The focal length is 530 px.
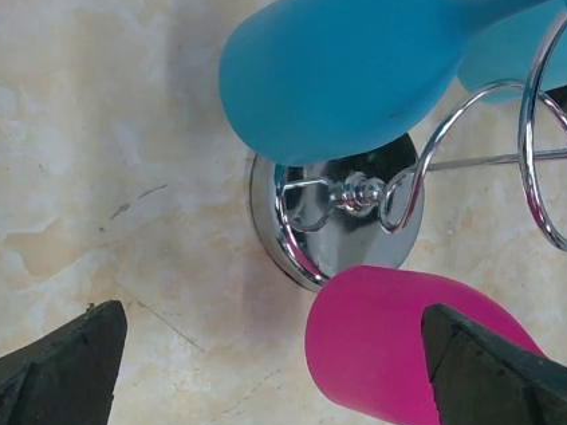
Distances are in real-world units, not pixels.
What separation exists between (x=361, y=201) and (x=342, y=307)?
0.12 m

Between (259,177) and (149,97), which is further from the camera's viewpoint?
(259,177)

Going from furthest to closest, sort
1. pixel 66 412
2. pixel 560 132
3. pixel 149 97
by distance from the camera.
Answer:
pixel 560 132 → pixel 149 97 → pixel 66 412

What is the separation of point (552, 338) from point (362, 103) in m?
0.46

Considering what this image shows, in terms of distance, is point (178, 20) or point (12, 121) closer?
point (12, 121)

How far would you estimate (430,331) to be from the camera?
0.14 metres

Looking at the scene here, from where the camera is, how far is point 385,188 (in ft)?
1.16

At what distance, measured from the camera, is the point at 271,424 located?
0.35m

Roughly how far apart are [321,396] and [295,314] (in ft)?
0.22

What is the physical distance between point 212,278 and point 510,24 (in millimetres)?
220

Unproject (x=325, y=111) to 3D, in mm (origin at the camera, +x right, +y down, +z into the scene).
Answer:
(16, -40, 211)

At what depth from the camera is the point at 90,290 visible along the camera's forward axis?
0.29m

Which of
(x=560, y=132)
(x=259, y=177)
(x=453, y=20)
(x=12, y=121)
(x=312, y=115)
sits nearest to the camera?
(x=453, y=20)

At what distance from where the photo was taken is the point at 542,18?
27.4 cm

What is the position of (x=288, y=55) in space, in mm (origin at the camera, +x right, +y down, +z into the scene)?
(2, -62, 214)

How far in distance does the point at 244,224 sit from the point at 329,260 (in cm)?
6.6

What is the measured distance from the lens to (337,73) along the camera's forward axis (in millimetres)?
201

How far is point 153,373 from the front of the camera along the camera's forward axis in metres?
0.31

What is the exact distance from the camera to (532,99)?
0.686ft

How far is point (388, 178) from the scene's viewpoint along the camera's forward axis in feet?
1.27

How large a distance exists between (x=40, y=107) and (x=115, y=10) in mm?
72

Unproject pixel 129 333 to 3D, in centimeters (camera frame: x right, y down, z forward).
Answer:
(-9.0, 7.0, 29.9)

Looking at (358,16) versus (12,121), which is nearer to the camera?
(358,16)
